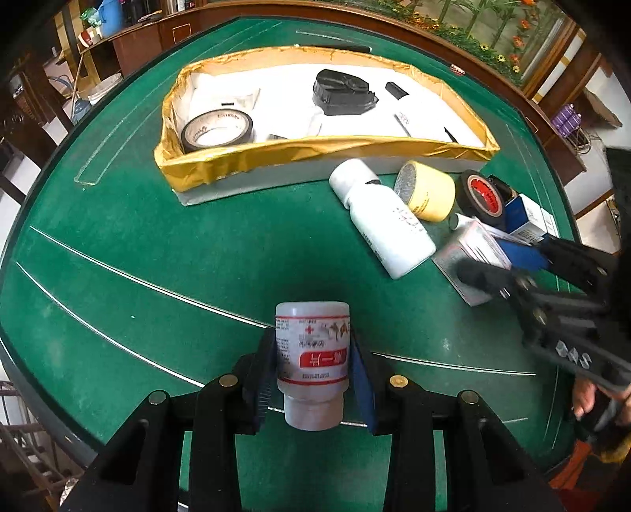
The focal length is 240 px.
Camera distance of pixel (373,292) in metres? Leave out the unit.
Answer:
0.148
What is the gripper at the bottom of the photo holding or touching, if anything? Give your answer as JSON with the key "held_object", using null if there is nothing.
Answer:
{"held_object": "white bottle with a red and white label, held upside down"}
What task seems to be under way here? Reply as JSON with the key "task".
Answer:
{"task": "picking up or moving small items on a green table"}
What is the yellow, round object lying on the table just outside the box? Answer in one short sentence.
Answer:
It is a roll of yellow tape.
